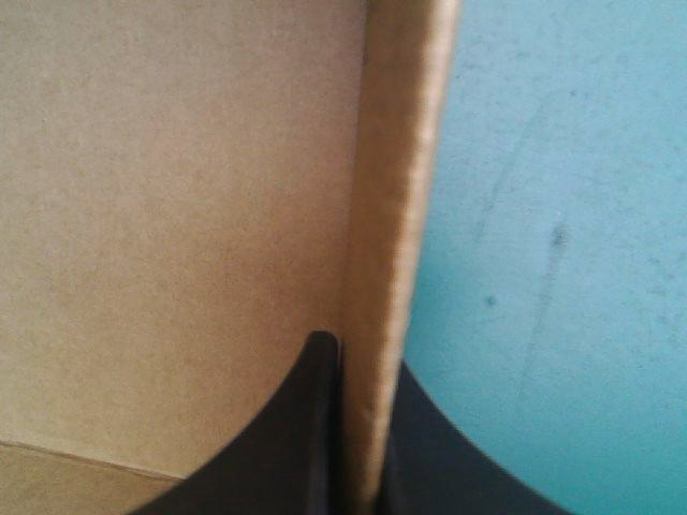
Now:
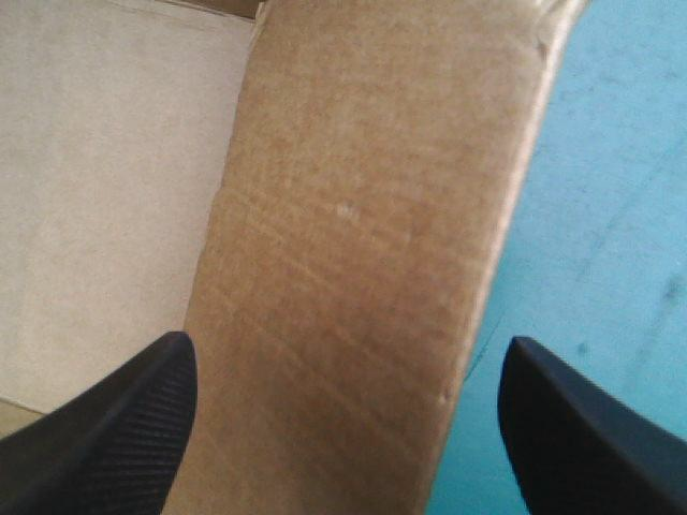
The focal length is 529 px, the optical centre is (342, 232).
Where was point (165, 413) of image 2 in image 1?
on the gripper
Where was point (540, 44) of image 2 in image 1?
moved
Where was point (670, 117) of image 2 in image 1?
[527, 90]
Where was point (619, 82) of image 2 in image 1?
[480, 67]
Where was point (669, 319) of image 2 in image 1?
[560, 263]
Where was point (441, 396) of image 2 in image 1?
moved
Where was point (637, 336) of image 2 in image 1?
[536, 282]
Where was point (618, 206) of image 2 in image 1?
[499, 172]
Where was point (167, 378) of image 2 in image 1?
on the gripper
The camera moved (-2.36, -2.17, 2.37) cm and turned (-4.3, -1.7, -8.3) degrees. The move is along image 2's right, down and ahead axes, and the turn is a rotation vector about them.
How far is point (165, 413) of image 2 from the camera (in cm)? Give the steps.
Match in image 1: it moves with the camera, so can't triangulate
Estimated depth ≈ 10.4 cm
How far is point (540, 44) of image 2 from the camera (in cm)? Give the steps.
Match in image 1: it moved, so can't triangulate
Estimated depth ≈ 8.7 cm
